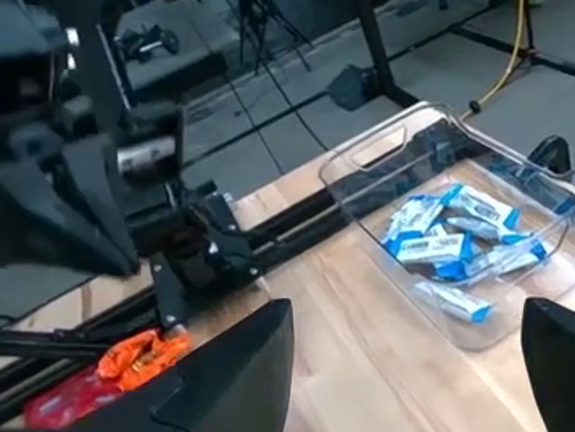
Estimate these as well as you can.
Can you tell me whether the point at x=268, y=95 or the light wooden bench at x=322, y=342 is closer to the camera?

The light wooden bench at x=322, y=342

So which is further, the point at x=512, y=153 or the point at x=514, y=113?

The point at x=514, y=113

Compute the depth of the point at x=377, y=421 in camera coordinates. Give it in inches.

17.1 inches

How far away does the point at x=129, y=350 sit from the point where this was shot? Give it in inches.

23.6 inches

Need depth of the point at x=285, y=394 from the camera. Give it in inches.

3.8 inches

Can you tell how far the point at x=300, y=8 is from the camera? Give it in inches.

146.8 inches

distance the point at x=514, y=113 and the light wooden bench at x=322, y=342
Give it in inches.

81.6 inches

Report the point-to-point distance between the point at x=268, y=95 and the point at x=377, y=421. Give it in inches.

126.8 inches

